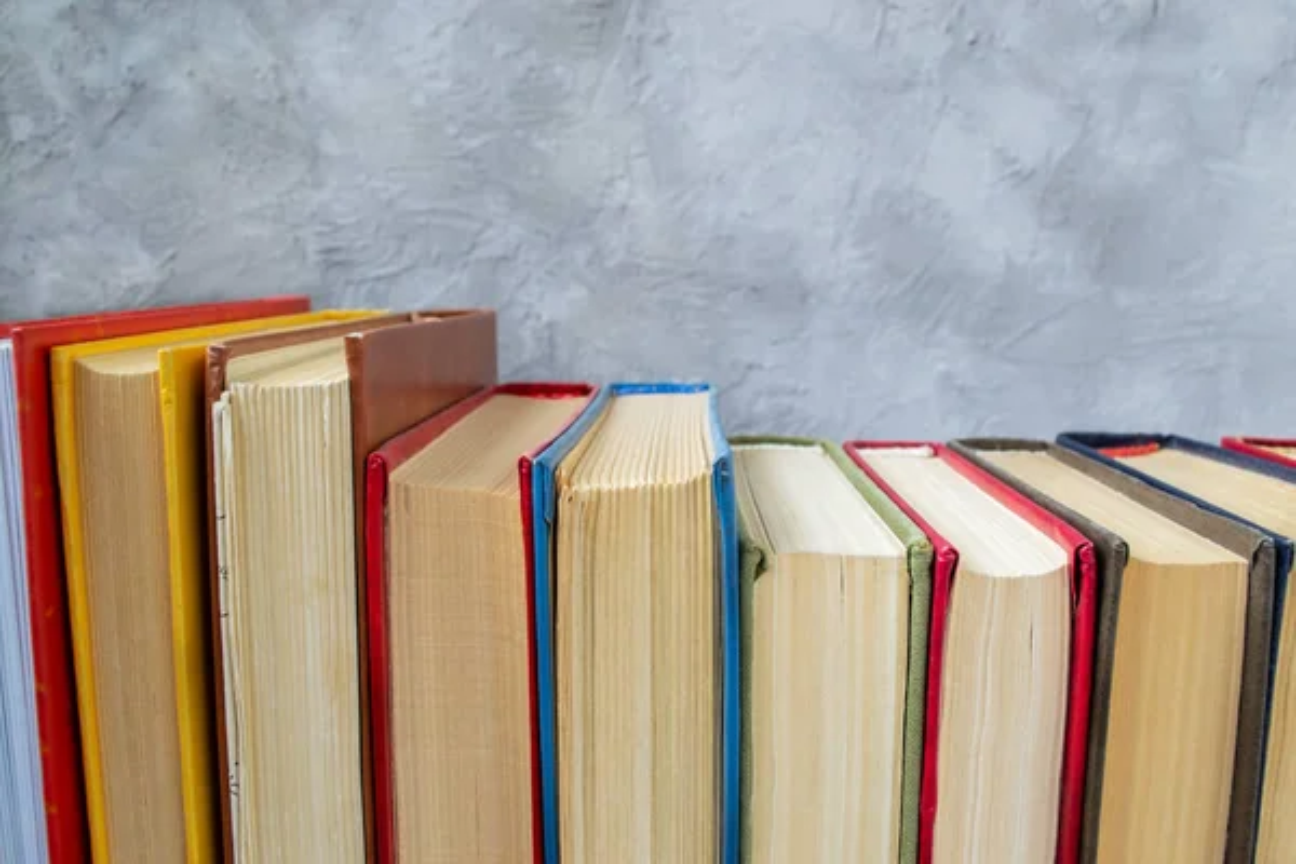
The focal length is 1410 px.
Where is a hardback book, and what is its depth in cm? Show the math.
Location: (210, 461)
Edges: (227, 858), (275, 331)
Size in pixels = √((275 - 227)² + (858 - 331)²) = 529 px
True size ≈ 15.5 cm
Depth = focal length · true size / size in pixels = 1410 · 15.5 / 529 = 41.3 cm
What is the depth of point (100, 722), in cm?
43.9
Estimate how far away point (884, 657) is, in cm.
41.6
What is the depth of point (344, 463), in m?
0.418
